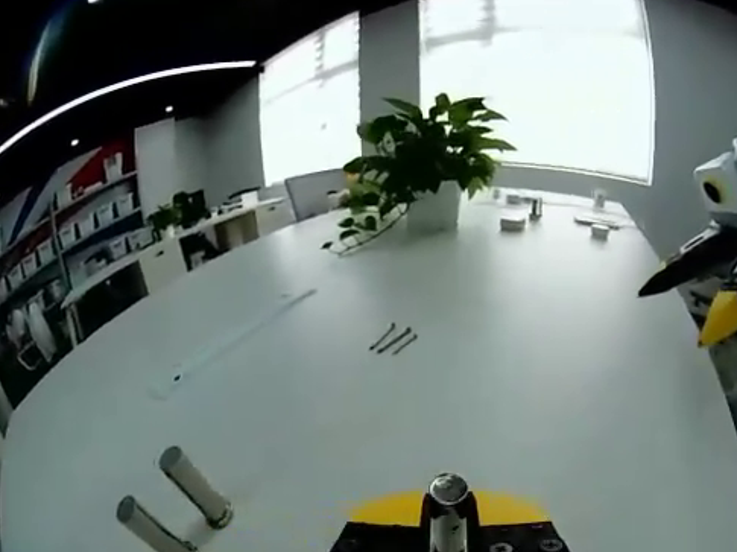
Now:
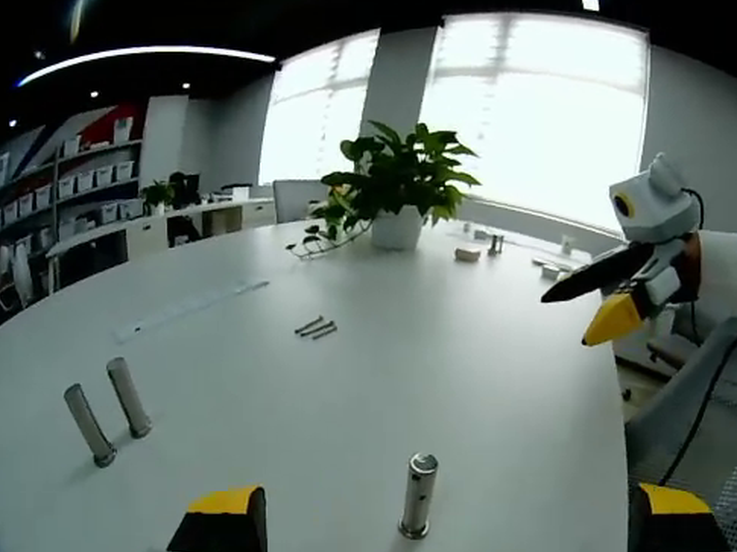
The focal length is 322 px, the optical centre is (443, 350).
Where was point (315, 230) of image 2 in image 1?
[350, 223]
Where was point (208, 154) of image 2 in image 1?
[207, 168]
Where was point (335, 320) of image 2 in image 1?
[410, 325]
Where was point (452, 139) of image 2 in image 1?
[479, 105]
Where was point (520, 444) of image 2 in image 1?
[645, 443]
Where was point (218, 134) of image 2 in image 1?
[213, 147]
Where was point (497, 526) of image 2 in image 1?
[647, 539]
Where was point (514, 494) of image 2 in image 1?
[654, 501]
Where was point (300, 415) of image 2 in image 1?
[412, 457]
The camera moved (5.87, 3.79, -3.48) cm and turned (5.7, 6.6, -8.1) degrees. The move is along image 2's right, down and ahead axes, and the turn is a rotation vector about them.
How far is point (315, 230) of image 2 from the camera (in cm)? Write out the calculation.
Match in image 1: (350, 223)
Lens distortion: too large to triangulate
Depth ≈ 66.0 cm
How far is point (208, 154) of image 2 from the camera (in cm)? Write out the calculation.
Match in image 1: (207, 168)
Lens distortion: too large to triangulate
Depth ≈ 345.3 cm
